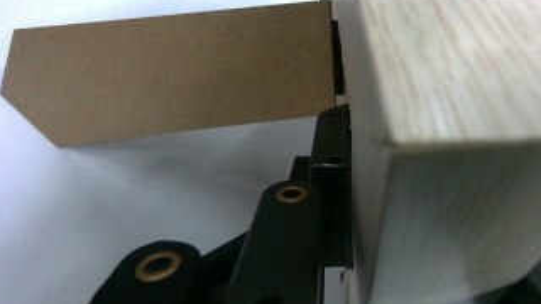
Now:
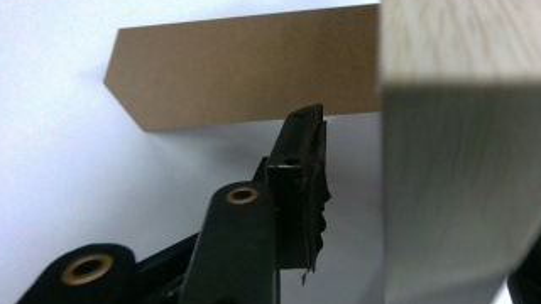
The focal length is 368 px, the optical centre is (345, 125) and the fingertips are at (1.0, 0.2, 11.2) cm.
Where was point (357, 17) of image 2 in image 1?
[297, 16]
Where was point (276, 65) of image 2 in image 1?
[211, 68]
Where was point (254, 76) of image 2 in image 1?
[186, 81]
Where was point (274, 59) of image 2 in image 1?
[208, 63]
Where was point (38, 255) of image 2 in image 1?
out of view
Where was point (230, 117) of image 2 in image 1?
[162, 127]
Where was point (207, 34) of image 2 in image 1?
[126, 35]
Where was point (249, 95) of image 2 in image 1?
[182, 102]
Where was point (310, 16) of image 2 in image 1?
[245, 14]
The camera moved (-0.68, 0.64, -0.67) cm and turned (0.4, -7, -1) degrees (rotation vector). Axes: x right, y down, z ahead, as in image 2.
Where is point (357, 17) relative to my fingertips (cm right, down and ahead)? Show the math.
Same point in image 1: (297, 16)
Lens distortion: small
Without the rotation = (297, 16) rotated by (-0.4, 7, 1) degrees = (344, 19)
Disparity in x = 344 - 357 = -13 px
Pixels from centre = 344 - 345 = -1 px
Depth = (focal length × move right - pixels from centre × move ahead) / disparity = (368 × (-0.68) - (-1) × (-0.67)) / (-13) = (-250.24 - 0.67) / (-13) = -250.91 / (-13) = 19.3 cm
Right of the camera = (x - centre x) × depth / focal length = (357 - 345) × 19.3 / 368 = 0.6 cm
Down from the camera = (y - centre y) × depth / focal length = (17 - 125) × 19.3 / 368 = -5.7 cm
From the fingertips = (right, down, depth) - fingertips = (0.6, -5.7, 19.3) - (1.0, 0.2, 11.2) = (-0.4, -5.9, 8.1) cm
Would closing now pinch that exact spot? no
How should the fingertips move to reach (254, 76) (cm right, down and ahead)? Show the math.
Same point in image 1: (186, 81)
Lens distortion: small
Without the rotation = (186, 81) rotated by (-0.4, 7, 1) degrees = (238, 83)
Disparity in x = 238 - 254 = -16 px
Pixels from centre = 238 - 345 = -107 px
Depth = (focal length × move right - pixels from centre × move ahead) / disparity = (368 × (-0.68) - (-107) × (-0.67)) / (-16) = (-250.24 - 71.69) / (-16) = -321.93 / (-16) = 20.1 cm
Right of the camera = (x - centre x) × depth / focal length = (254 - 345) × 20.1 / 368 = -5.0 cm
Down from the camera = (y - centre y) × depth / focal length = (76 - 125) × 20.1 / 368 = -2.7 cm
From the fingertips = (right, down, depth) - fingertips = (-5.0, -2.7, 20.1) - (1.0, 0.2, 11.2) = (-6.0, -2.9, 8.9) cm
Would closing now pinch that exact spot? no
